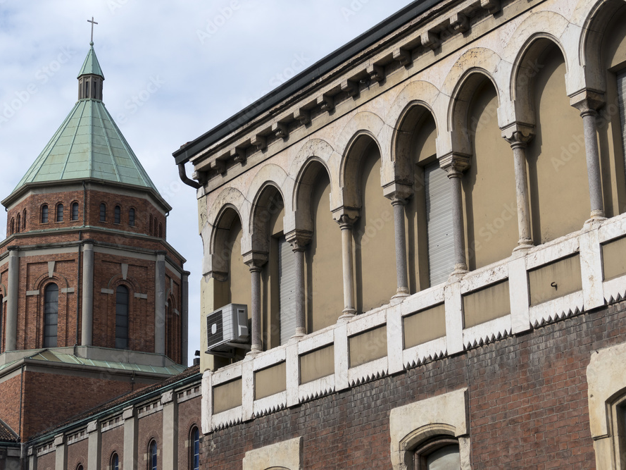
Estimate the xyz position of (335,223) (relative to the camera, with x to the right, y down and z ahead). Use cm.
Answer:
(37, -18, 1891)

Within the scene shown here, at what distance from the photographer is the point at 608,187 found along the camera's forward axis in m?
14.3

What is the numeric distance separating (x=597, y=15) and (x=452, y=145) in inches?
112

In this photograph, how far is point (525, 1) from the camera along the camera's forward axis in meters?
15.4

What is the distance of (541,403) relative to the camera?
14009mm

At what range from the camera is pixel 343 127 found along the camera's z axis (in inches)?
727

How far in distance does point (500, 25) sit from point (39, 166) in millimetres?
45479

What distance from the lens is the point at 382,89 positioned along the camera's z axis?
17816 millimetres

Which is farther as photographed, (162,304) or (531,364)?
(162,304)

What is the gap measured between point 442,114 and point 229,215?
20.2 feet

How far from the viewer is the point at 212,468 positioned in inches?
800

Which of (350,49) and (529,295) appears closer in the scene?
(529,295)

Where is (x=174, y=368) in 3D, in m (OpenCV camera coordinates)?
(-6.66, 6.39, 55.70)

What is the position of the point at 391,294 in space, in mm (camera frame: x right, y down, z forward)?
(1185, 899, 17426)

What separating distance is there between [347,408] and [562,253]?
461 cm

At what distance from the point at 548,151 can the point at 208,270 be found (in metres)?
8.25

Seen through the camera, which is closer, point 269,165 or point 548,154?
point 548,154

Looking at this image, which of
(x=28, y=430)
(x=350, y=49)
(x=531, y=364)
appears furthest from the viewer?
(x=28, y=430)

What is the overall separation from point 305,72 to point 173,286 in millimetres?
40629

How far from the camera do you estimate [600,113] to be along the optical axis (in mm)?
14668

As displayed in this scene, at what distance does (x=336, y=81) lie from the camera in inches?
730

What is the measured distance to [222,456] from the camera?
65.7ft

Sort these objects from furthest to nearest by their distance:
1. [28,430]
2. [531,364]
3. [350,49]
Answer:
[28,430] > [350,49] > [531,364]
